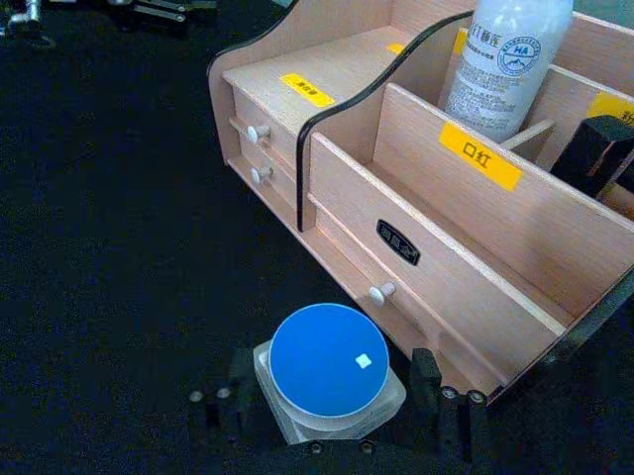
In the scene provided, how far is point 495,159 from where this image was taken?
7.78 inches

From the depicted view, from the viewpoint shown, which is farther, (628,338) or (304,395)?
(628,338)

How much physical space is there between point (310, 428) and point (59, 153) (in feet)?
1.10

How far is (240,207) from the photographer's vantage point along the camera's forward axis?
31.3 centimetres

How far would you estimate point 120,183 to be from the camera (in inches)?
12.97

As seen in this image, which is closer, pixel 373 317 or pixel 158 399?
pixel 158 399

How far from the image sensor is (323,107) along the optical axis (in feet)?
0.85

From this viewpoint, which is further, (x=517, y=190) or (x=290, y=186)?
(x=290, y=186)

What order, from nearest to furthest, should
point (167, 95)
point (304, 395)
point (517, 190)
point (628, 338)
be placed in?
point (304, 395) → point (517, 190) → point (628, 338) → point (167, 95)

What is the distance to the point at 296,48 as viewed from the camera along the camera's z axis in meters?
0.31

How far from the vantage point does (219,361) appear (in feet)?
0.75

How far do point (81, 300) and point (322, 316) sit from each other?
6.75 inches

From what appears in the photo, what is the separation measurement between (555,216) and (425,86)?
129mm

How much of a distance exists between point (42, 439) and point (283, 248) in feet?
0.58

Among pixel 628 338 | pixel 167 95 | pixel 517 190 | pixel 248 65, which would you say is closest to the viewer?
pixel 517 190

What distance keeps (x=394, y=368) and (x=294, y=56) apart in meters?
0.24

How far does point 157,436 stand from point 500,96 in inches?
9.92

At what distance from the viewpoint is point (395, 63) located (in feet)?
0.77

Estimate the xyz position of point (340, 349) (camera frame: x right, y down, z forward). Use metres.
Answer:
(0.012, 0.050, 0.175)

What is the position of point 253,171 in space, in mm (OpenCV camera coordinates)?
(-48, -52, 305)

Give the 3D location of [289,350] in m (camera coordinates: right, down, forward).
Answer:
(-0.011, 0.051, 0.175)

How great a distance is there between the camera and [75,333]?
0.785 ft

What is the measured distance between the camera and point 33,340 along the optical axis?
23.6cm
